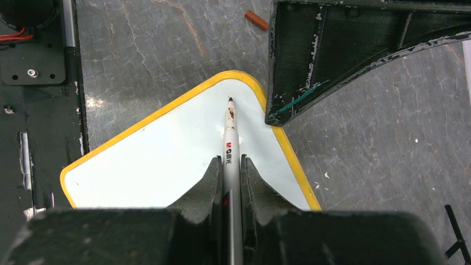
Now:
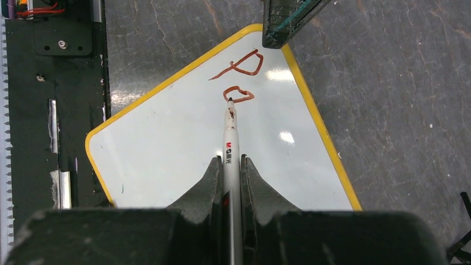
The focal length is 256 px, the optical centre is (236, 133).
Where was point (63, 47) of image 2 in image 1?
[33, 75]
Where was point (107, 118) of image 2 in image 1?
[86, 150]
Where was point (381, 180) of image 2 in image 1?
[368, 198]
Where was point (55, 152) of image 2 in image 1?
[28, 188]
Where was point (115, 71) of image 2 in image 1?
[92, 98]
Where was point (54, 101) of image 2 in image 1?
[25, 134]
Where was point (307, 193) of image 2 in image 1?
hidden
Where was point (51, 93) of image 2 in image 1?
[22, 125]
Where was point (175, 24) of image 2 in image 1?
[154, 46]
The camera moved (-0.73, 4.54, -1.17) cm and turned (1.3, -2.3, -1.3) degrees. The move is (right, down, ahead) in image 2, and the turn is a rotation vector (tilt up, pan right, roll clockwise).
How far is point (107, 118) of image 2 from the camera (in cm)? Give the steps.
Same point in image 1: (86, 150)
Lens distortion: small
Corrected for the turn = (86, 150) rotated by (-1.3, 2.3, 1.3) degrees = (99, 152)
Shift in y = 152 - 118 = 34 px
Pixels from centre = 152 - 133 = 19 px
Depth = (focal length * move down - pixels from centre * move ahead) / shift = (256 * 4.54 - 19 * (-1.17)) / 34 = (1162.24 - (-22.23)) / 34 = 1184.47 / 34 = 34.8 cm
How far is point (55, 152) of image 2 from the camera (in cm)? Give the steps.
Same point in image 1: (28, 188)
Lens distortion: small
Corrected for the turn = (28, 188) rotated by (-1.3, 2.3, 1.3) degrees = (42, 188)
Shift in y = 188 - 152 = 36 px
Pixels from centre = 188 - 133 = 55 px
Depth = (focal length * move down - pixels from centre * move ahead) / shift = (256 * 4.54 - 55 * (-1.17)) / 36 = (1162.24 - (-64.35)) / 36 = 1226.59 / 36 = 34.1 cm
